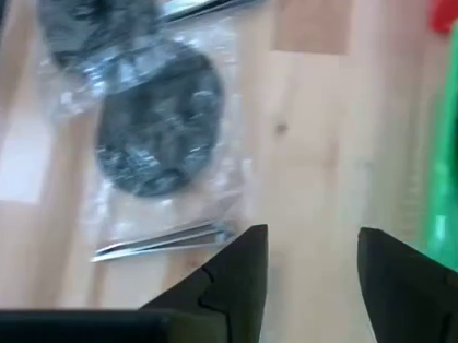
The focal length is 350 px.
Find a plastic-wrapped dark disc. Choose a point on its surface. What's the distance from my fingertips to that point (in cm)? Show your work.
Where the fingertips would meet: pixel (313, 238), depth: about 10.9 cm
Plastic-wrapped dark disc: pixel (161, 117), depth: about 20.7 cm
Ahead = object depth - fingertip depth = 20.7 - 10.9 = 9.8 cm
Right of the fingertips: about -8.0 cm
Down from the fingertips: about -5.5 cm
Straight-line distance = sqrt(ahead^2 + right^2 + down^2) = sqrt(9.8^2 + (-8.0)^2 + (-5.5)^2) = 13.8 cm
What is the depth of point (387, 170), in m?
0.199
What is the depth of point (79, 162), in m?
0.215
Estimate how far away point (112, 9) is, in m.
0.222
